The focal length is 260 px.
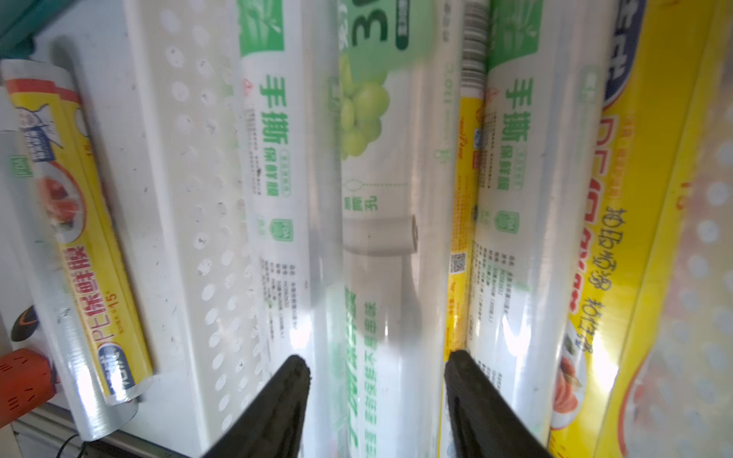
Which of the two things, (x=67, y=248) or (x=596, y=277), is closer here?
(x=596, y=277)

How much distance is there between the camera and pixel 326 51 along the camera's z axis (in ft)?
0.32

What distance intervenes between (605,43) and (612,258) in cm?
8.7

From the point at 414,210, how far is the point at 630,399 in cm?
14.7

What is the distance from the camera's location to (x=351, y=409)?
0.13 metres

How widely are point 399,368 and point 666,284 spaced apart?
126 millimetres

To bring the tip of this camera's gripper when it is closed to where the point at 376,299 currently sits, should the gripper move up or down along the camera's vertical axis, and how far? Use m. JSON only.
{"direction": "up", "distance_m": 0.023}

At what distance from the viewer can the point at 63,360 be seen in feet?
0.83

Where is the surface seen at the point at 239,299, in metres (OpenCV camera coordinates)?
(-0.088, 0.047, 0.175)

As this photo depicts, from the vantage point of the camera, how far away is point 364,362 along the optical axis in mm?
115

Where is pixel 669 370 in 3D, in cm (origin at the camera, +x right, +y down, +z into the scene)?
(14.9, 6.7, 12.7)

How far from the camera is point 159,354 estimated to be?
0.27 meters

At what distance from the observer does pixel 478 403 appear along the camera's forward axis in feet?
0.25

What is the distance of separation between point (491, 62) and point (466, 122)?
0.03 meters

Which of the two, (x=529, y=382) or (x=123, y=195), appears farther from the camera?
(x=123, y=195)

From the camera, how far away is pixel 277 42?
9.7cm

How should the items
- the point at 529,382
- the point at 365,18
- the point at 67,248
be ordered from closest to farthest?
the point at 365,18, the point at 529,382, the point at 67,248

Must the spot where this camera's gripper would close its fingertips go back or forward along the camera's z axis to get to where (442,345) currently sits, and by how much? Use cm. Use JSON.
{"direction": "forward", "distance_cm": 2.9}

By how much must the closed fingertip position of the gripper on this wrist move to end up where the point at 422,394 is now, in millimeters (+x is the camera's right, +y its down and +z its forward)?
(24, 23, 24)

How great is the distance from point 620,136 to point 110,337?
0.41m

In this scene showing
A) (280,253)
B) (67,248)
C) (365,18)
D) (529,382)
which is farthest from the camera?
(67,248)

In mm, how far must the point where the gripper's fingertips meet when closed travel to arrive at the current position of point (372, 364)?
20

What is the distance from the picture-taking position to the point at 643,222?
11.4 centimetres

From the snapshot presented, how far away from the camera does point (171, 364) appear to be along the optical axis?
10.71 inches

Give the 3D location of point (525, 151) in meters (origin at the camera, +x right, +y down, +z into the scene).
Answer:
(0.070, -0.031, 0.115)

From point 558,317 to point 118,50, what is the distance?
364 mm
